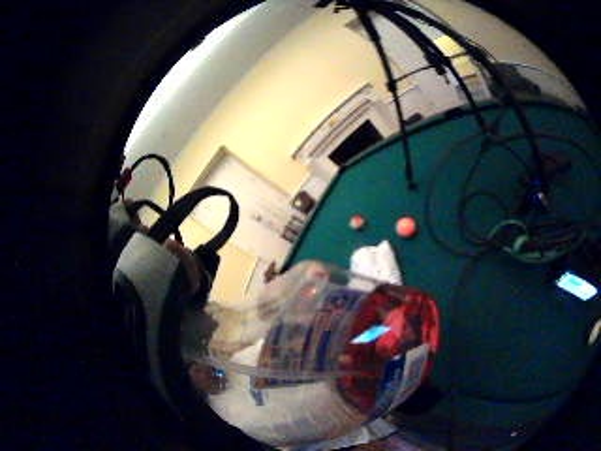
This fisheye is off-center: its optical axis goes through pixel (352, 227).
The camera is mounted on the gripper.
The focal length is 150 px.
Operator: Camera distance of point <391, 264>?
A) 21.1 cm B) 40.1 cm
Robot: B
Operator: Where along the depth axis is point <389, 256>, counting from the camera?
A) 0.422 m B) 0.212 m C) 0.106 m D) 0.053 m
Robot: A
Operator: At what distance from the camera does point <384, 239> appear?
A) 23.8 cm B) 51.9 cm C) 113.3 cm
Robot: B
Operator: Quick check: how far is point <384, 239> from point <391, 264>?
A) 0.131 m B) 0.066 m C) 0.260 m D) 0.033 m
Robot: A
